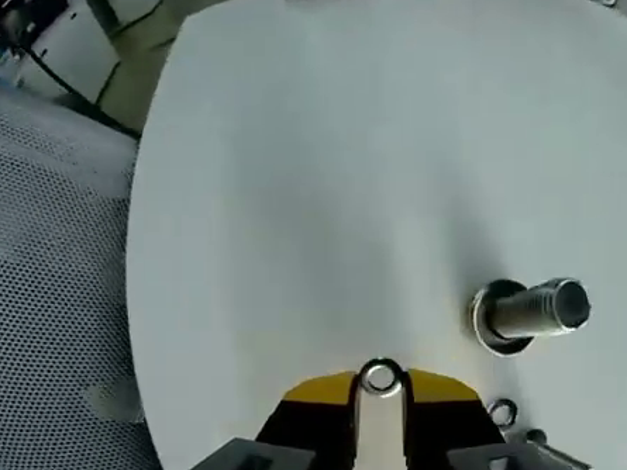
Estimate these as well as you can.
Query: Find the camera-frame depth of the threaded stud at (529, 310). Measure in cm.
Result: about 8.1 centimeters
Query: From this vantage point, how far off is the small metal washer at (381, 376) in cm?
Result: about 12.0 centimeters
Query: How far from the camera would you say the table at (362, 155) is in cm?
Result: about 17.0 centimeters
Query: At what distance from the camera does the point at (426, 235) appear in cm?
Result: about 14.8 centimeters
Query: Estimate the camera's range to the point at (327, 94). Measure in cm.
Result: about 19.0 centimeters
